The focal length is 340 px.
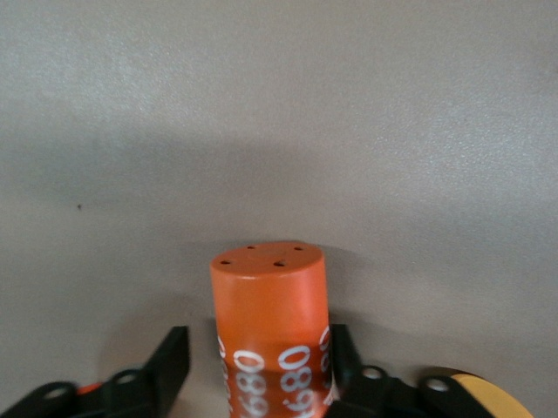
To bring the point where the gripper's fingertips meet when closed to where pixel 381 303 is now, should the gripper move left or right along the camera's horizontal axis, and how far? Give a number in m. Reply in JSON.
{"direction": "right", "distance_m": 0.056}

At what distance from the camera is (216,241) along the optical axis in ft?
0.514

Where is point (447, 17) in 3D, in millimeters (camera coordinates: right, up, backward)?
(66, 78, -133)

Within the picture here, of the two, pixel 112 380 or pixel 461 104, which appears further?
pixel 461 104

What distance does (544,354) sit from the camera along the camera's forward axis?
0.506ft

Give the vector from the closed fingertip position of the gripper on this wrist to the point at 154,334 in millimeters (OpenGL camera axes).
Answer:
(-53, 1, -3)

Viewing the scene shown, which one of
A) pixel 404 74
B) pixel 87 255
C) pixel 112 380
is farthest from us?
pixel 87 255

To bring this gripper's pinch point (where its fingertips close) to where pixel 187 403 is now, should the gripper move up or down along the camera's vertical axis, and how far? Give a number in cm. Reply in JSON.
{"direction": "down", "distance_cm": 3.6}

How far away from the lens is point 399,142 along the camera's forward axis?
14.3 cm

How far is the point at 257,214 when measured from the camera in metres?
0.153

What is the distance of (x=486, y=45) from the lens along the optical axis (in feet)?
0.440

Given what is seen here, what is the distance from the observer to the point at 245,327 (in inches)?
4.79

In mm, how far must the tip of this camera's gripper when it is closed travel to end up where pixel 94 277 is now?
87

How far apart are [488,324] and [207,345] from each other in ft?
0.436

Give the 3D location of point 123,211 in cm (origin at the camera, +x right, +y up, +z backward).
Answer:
(-7.4, 0.1, -15.7)

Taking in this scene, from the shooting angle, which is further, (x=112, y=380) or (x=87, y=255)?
(x=87, y=255)

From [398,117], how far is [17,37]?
16.9 cm

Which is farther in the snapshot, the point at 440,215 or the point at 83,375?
the point at 83,375

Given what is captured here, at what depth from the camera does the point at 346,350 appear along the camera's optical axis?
13.2 centimetres

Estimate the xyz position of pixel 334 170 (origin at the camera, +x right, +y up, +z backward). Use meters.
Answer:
(0.023, 0.019, -0.147)

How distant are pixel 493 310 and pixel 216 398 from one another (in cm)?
14.0

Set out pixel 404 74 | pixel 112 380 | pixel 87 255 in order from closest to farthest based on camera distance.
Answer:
pixel 112 380, pixel 404 74, pixel 87 255

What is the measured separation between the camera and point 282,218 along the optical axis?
0.153 meters

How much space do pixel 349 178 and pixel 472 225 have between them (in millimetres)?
58

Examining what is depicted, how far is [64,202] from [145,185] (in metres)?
0.042

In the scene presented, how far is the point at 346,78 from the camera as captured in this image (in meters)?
0.140

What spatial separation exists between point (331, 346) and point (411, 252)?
5.5 centimetres
